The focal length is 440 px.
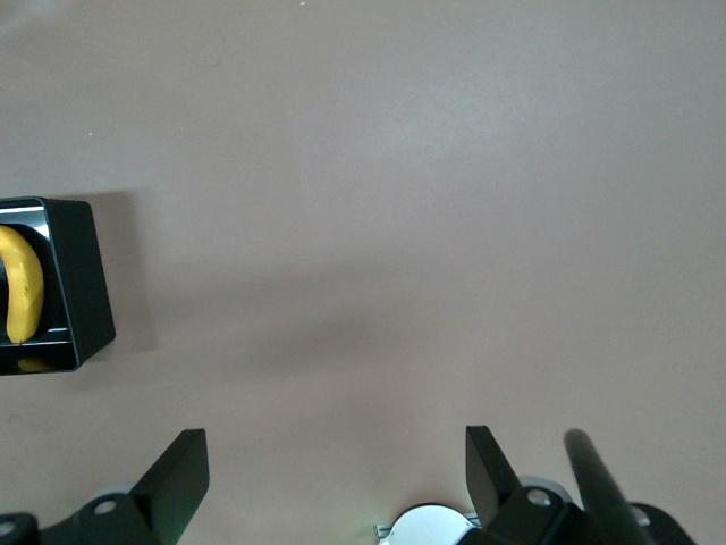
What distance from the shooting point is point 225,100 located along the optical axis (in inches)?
24.39

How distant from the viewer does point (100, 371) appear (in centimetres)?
71.9

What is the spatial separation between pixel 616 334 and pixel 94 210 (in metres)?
0.812

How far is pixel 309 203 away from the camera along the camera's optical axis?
0.643 meters

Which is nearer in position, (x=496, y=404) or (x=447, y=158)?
(x=447, y=158)

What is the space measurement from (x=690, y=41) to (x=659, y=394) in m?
0.502

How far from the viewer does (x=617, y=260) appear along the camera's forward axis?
63.4 cm

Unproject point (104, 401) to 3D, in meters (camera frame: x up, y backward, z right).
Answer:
(-0.213, -0.730, -0.438)

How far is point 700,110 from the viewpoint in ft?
1.927

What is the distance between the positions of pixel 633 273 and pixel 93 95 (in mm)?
826

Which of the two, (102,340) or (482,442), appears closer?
(482,442)

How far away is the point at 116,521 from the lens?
0.322 ft

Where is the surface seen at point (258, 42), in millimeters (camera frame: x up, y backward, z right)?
(319, -601, -149)

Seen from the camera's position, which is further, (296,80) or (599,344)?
(599,344)

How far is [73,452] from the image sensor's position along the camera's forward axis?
29.64 inches

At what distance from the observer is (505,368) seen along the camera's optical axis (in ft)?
2.221

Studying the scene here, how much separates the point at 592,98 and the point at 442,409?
50.2 cm
